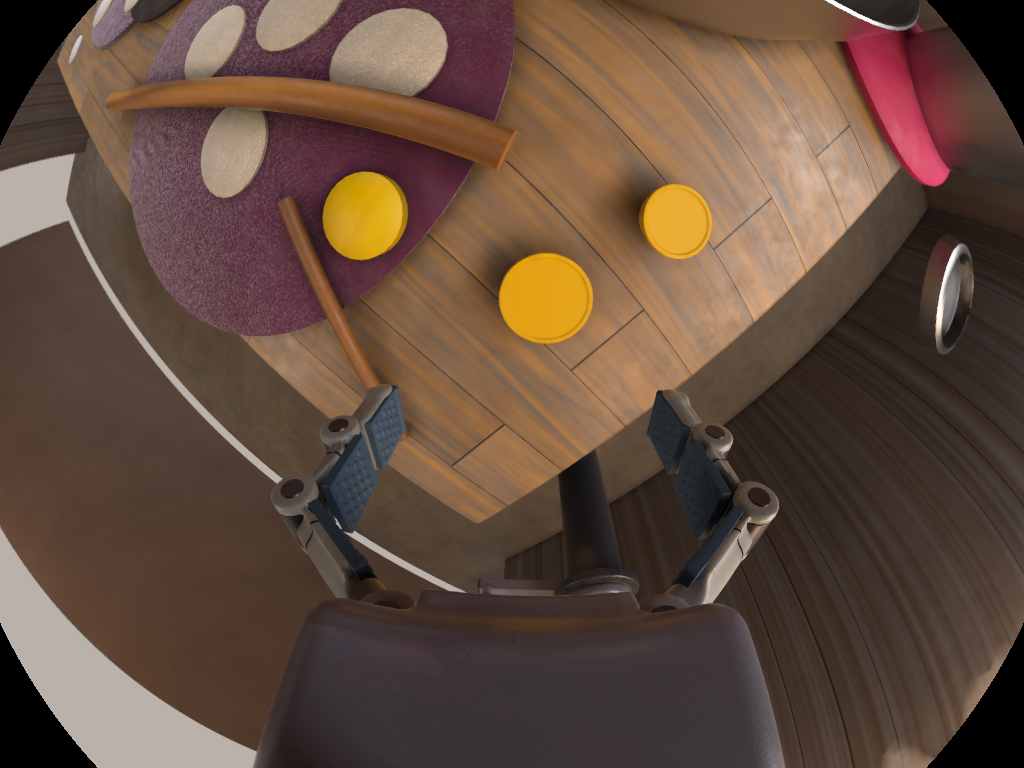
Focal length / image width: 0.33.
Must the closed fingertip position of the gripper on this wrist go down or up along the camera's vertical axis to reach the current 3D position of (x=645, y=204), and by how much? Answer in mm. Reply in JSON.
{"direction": "up", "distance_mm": 220}

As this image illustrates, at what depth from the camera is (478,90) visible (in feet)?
0.988

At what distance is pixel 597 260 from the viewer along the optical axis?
42.0cm

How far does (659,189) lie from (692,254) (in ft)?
0.296

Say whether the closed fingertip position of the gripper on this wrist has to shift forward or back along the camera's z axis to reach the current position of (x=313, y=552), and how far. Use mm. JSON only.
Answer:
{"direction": "back", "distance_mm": 69}

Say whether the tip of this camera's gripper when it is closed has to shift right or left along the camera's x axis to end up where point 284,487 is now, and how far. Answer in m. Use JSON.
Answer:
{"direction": "left", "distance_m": 0.071}

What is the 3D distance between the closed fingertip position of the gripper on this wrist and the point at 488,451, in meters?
0.455

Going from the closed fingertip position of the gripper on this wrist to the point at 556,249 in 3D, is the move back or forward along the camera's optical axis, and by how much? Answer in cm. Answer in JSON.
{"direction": "forward", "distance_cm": 27.6}

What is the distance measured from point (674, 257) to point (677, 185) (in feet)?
0.296

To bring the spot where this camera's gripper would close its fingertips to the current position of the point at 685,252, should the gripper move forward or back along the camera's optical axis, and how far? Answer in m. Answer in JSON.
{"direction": "forward", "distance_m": 0.221}

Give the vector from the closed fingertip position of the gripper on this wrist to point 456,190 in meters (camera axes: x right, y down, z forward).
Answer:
(-0.074, -0.248, 0.229)

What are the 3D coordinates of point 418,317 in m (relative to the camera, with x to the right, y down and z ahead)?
(-0.134, -0.095, 0.468)

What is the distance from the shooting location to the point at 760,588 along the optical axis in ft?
2.635

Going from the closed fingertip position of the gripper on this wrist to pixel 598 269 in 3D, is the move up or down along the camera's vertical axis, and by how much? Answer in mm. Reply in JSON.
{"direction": "up", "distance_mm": 163}

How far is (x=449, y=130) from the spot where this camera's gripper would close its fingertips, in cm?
31.7

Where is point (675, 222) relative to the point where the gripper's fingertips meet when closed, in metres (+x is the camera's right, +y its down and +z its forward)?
(0.190, -0.204, 0.205)

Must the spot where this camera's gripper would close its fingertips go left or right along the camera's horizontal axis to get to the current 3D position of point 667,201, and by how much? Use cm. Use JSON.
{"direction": "right", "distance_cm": 17.7}

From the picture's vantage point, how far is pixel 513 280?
0.392 meters

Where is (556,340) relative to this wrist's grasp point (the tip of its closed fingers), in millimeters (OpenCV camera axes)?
(50, -65, 285)

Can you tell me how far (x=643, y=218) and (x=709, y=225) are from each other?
0.090 m
